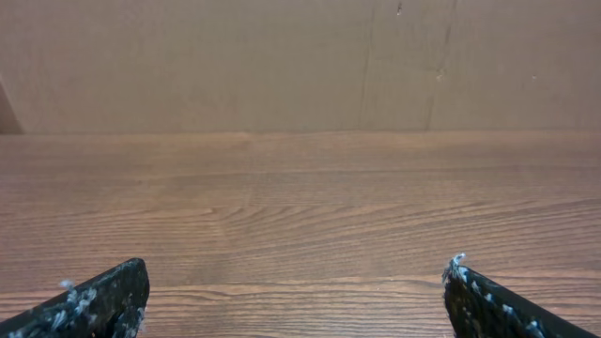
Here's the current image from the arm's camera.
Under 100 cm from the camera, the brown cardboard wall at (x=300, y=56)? Yes.
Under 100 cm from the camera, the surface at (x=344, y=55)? Yes.
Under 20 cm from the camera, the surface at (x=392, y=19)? No.
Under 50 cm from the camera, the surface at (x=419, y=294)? Yes.
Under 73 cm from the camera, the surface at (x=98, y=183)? Yes.
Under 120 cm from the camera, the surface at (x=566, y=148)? Yes.
